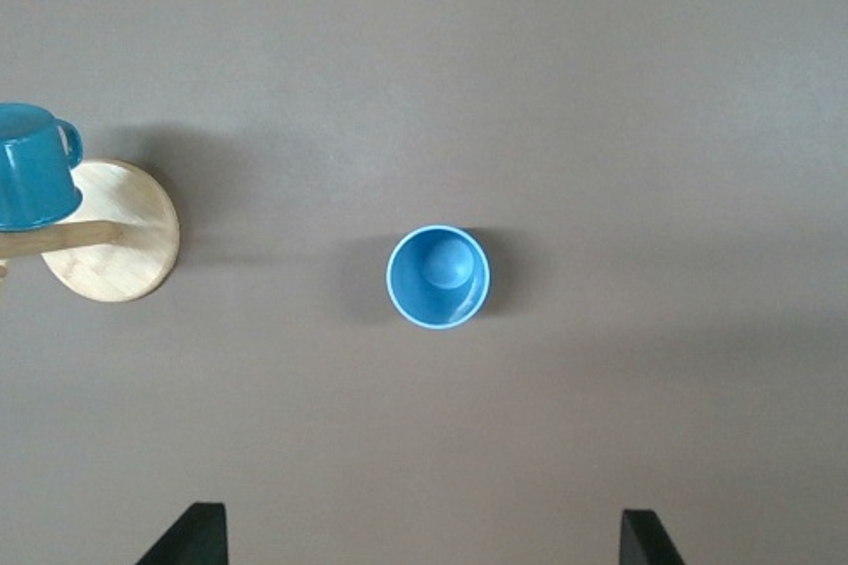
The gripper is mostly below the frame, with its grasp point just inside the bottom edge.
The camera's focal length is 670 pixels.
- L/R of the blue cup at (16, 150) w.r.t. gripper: left
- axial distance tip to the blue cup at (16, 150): 12.0 inches
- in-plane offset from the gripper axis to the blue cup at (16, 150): left 11.8 inches, then up 5.3 inches
